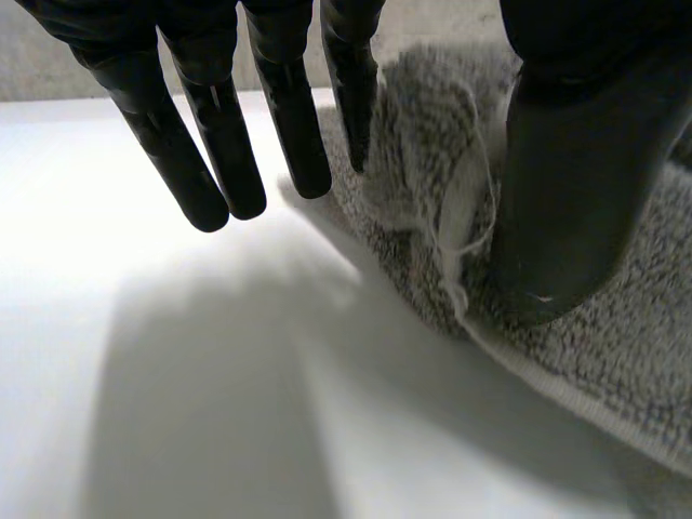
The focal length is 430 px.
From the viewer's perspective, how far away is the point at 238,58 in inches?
25.49
